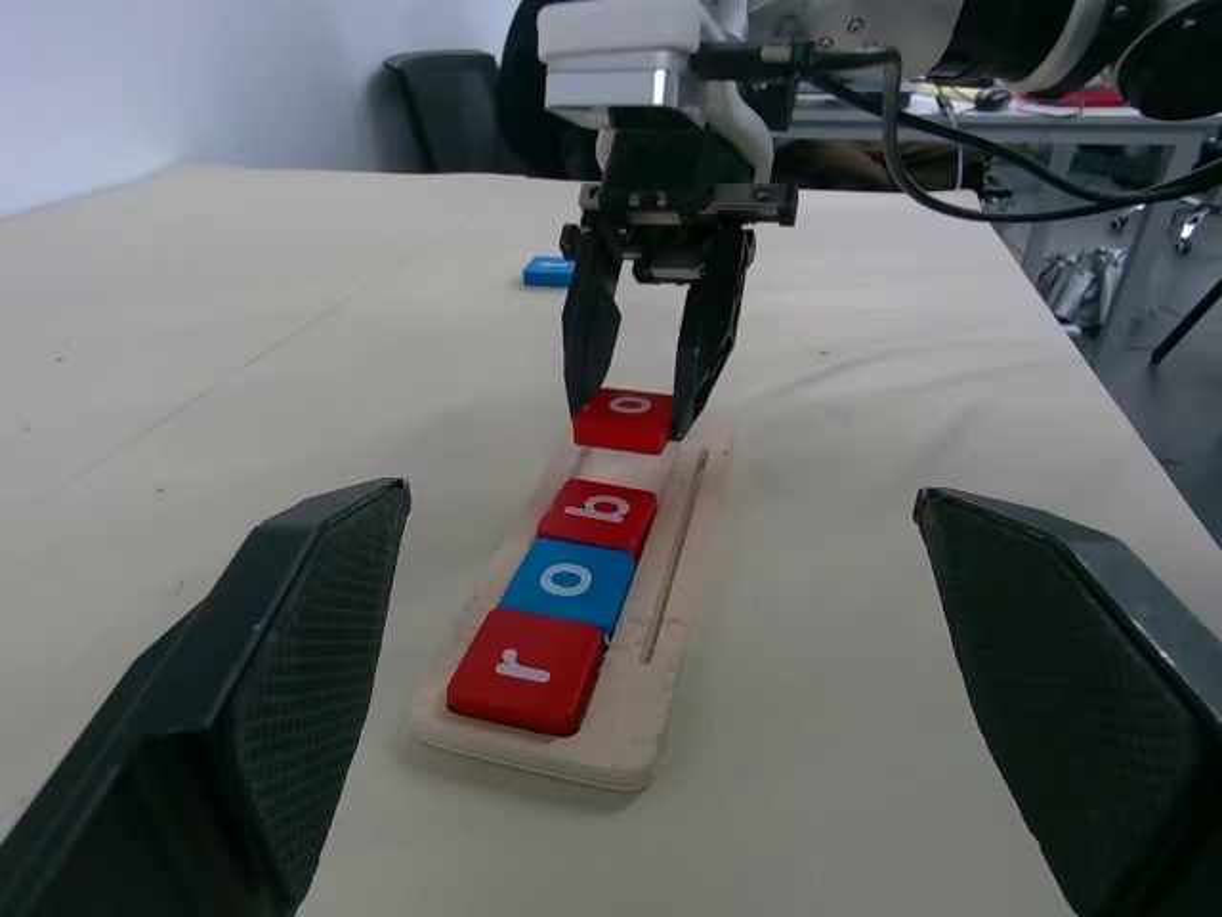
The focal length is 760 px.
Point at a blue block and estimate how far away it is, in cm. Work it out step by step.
Location: (566, 581)
Edge pixels: (520, 568), (625, 596)
Size in the image = √((625 - 520)² + (596 - 568)²) = 109 px
True size ≈ 2.9 cm
Distance from the camera = focal length · true size / size in the image = 760 · 2.9 / 109 = 20.2 cm
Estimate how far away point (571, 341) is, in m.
0.242
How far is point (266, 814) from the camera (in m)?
0.061
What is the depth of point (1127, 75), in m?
0.260
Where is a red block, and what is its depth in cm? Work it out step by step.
Location: (527, 669)
Edge pixels: (464, 656), (593, 685)
Size in the image = √((593 - 464)² + (685 - 656)²) = 132 px
True size ≈ 3.0 cm
Distance from the camera = focal length · true size / size in the image = 760 · 3.0 / 132 = 17.3 cm
